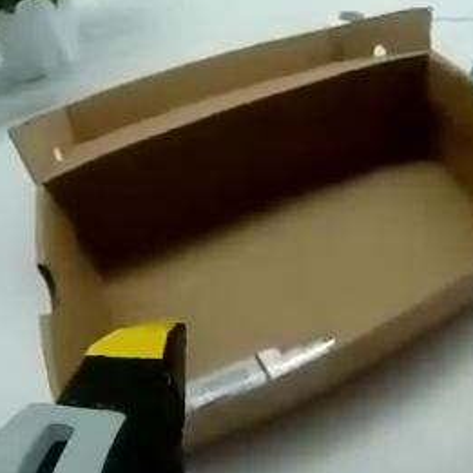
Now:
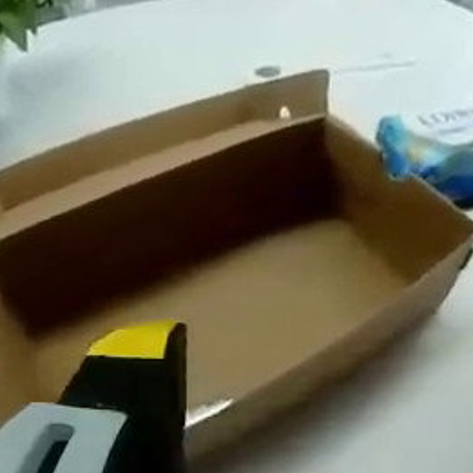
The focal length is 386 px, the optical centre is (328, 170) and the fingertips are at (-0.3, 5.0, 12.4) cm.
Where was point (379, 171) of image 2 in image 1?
out of view
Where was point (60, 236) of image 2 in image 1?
[136, 169]
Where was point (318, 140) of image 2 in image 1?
[419, 77]
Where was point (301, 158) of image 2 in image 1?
[398, 95]
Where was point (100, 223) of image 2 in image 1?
[180, 156]
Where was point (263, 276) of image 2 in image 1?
[352, 219]
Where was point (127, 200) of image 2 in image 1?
[212, 132]
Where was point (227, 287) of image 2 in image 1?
[315, 228]
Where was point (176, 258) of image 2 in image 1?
[258, 197]
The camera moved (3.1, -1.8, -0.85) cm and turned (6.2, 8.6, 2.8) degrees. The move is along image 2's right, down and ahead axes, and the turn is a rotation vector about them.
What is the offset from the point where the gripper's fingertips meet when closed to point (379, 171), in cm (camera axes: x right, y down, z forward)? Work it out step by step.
Same point in image 1: out of view, so can't triangulate
Depth ≈ 27.6 cm
Right of the camera = (x − centre x) × depth / focal length = (379 − 328) × 27.6 / 386 = 3.6 cm
Down from the camera = (y − centre y) × depth / focal length = (171 − 170) × 27.6 / 386 = 0.1 cm
From the fingertips = (right, down, depth) − fingertips = (3.6, 0.1, 27.6) − (-0.3, 5.0, 12.4) = (3.9, -4.9, 15.2) cm
Between the fingers? no
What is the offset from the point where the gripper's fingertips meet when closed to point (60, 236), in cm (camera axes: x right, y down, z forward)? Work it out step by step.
Same point in image 1: (136, 169)
Lens distortion: too large to triangulate
Depth ≈ 20.5 cm
Right of the camera ≈ -17.5 cm
Down from the camera ≈ 4.3 cm
From the fingertips = (right, down, depth) − fingertips = (-17.5, 4.3, 20.5) − (-0.3, 5.0, 12.4) = (-17.2, -0.7, 8.1) cm
Between the fingers? no
